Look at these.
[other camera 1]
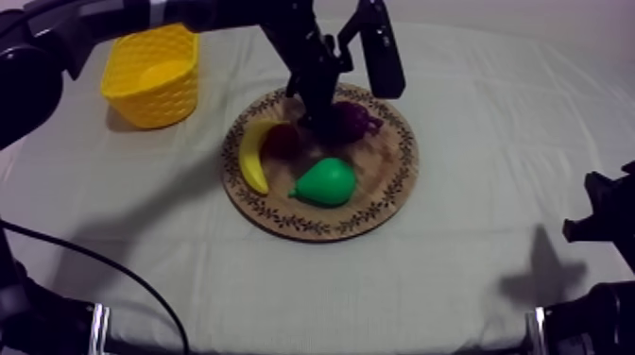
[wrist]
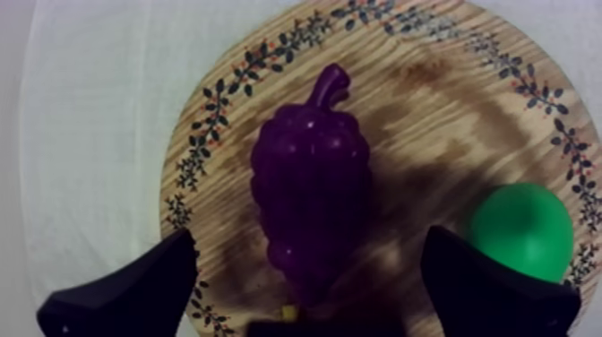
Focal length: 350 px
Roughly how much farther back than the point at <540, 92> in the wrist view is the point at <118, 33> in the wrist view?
roughly 8.6 centimetres
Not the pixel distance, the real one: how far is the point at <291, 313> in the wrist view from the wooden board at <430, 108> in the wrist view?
roughly 16.6 centimetres
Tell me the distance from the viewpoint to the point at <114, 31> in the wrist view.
roughly 26.1 centimetres
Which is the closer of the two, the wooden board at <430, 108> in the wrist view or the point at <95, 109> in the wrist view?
the wooden board at <430, 108> in the wrist view
